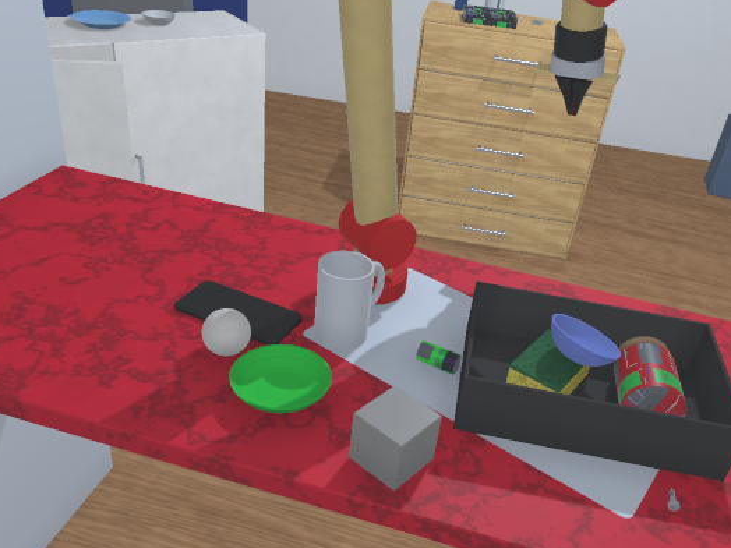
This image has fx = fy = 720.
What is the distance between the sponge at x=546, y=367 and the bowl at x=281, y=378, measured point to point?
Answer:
about 12.3 inches
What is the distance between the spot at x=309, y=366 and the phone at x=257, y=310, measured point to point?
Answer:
about 5.3 inches
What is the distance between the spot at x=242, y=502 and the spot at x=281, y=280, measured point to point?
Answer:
about 31.2 inches
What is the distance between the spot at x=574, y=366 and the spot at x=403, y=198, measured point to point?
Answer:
about 74.1 inches
